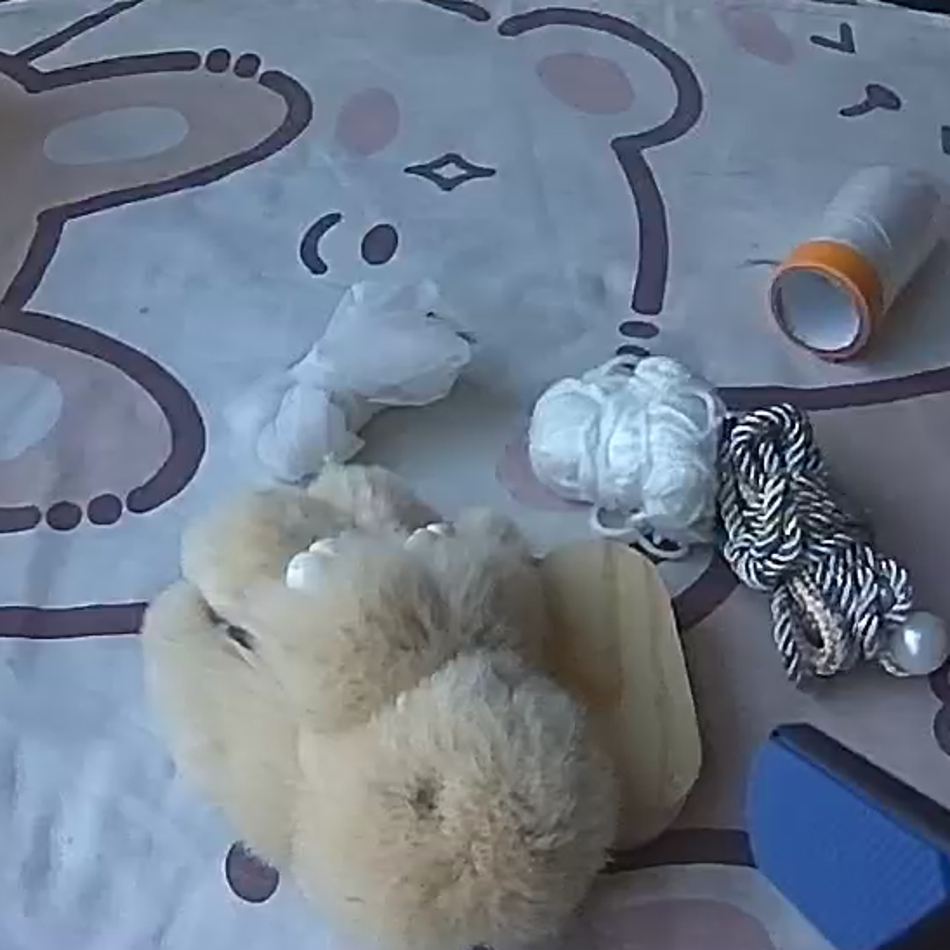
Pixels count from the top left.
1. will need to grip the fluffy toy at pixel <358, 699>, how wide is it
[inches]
3.7 inches.
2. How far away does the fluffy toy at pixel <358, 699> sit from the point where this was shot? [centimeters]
30.7 centimeters.
